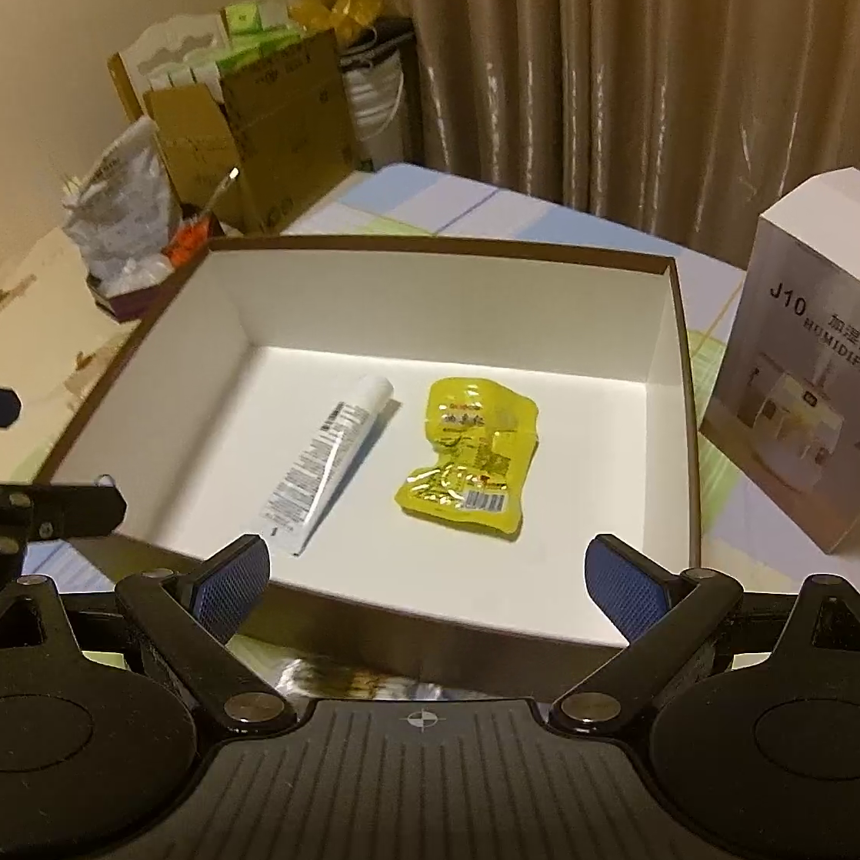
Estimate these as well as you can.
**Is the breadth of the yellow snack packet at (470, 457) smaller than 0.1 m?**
Yes.

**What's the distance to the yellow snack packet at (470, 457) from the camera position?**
Looks like 37.2 cm.

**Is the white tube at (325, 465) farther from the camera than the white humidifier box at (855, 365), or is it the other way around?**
It's the white tube.

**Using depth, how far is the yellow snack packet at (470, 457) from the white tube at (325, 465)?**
Roughly 9.7 cm in a straight line.

